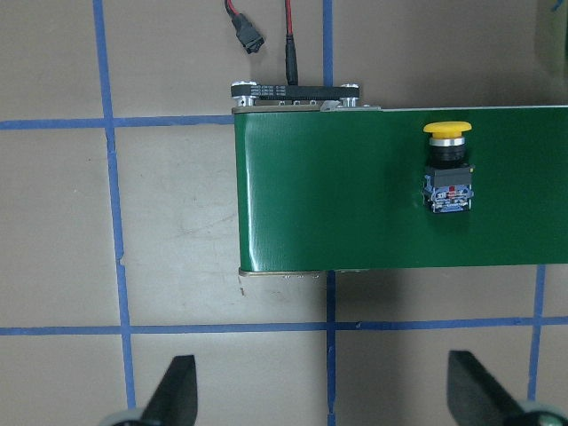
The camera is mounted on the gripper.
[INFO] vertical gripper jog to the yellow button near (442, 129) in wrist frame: up by 0.109m
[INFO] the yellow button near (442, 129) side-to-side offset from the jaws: right by 0.123m
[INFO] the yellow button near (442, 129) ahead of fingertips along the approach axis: 0.216m
